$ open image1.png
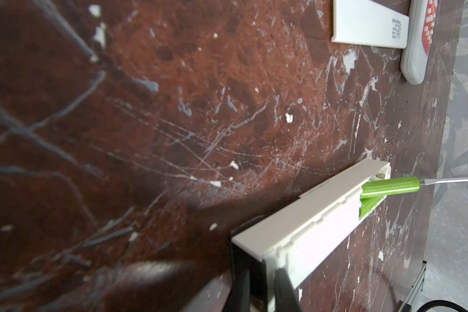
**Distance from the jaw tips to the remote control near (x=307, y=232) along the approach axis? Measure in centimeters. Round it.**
2

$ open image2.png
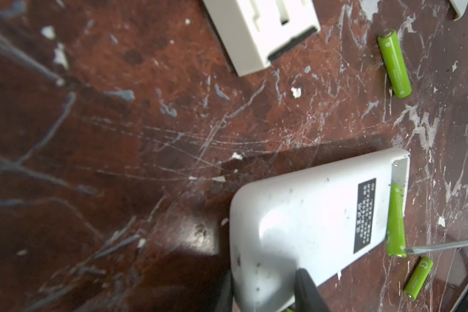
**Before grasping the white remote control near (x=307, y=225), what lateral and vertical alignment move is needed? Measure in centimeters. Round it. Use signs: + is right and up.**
2, 2

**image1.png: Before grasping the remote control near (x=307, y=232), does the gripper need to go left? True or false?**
False.

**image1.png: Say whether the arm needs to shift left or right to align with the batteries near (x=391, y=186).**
right

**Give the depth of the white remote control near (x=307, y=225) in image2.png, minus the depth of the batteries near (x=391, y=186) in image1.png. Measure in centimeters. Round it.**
-7

